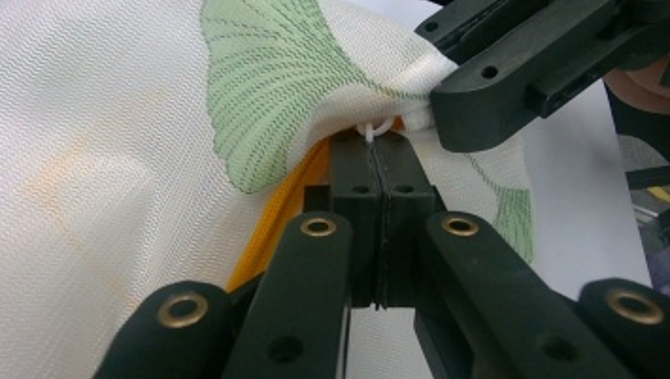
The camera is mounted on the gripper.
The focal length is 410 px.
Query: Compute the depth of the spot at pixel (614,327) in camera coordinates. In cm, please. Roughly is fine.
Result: 5
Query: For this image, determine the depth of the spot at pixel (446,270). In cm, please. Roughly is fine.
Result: 6
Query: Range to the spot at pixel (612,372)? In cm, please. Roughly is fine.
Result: 4
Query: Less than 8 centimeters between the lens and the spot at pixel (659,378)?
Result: yes
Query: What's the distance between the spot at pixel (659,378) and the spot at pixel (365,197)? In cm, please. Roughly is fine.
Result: 5
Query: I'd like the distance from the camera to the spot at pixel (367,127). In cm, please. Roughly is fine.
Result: 10
